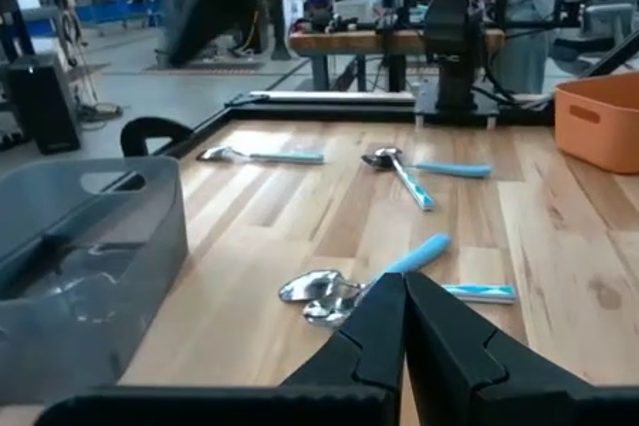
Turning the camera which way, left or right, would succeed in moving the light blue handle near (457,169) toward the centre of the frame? Right.
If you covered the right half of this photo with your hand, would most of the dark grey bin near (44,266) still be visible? Yes.
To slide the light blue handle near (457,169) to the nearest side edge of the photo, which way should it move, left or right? Right.
